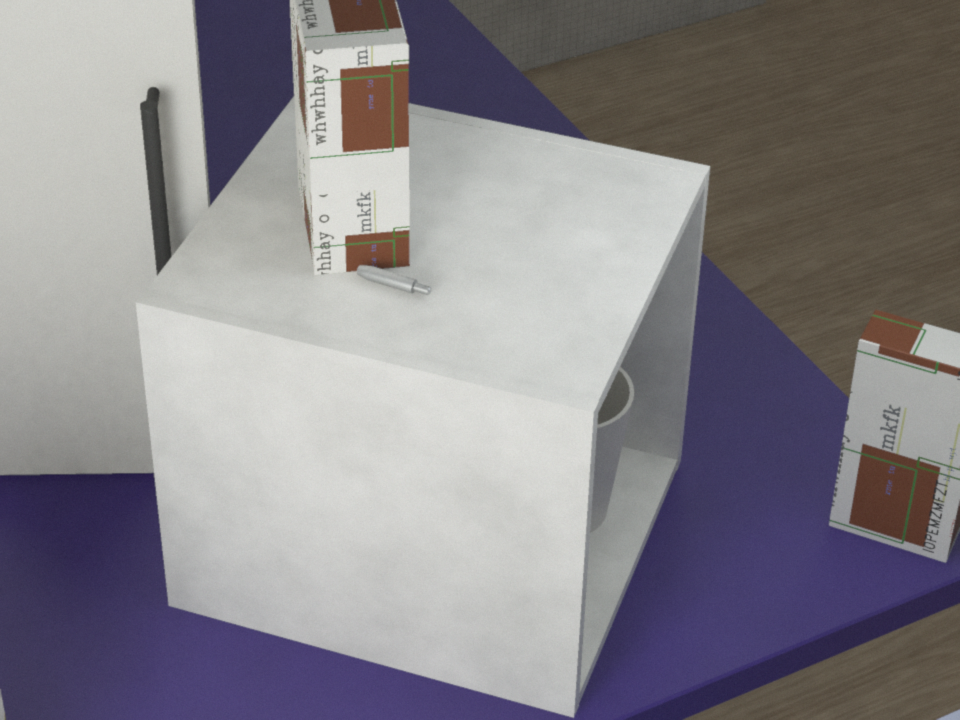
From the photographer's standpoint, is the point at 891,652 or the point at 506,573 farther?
the point at 891,652

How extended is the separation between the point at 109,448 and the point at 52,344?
103 mm

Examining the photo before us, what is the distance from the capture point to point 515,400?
1.292 m

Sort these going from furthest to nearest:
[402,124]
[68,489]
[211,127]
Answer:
[211,127] → [68,489] → [402,124]

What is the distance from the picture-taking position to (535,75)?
3768 mm

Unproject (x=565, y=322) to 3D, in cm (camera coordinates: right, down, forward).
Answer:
(5.2, -2.3, 134.1)

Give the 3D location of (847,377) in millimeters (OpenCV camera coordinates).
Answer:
(529, 25, 3168)

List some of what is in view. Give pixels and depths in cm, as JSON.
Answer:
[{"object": "plug", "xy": [392, 280], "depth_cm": 135.8}]

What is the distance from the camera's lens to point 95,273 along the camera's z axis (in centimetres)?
149.9

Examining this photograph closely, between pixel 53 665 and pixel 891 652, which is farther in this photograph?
pixel 891 652

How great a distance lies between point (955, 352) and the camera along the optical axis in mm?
1469

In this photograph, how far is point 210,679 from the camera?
4.822 feet

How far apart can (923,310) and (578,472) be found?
207.3 cm

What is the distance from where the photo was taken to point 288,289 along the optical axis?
136.2 cm

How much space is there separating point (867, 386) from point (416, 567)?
0.337m

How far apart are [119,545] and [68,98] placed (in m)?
0.338

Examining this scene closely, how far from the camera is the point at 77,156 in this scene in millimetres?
1437

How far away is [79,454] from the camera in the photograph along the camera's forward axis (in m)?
1.605
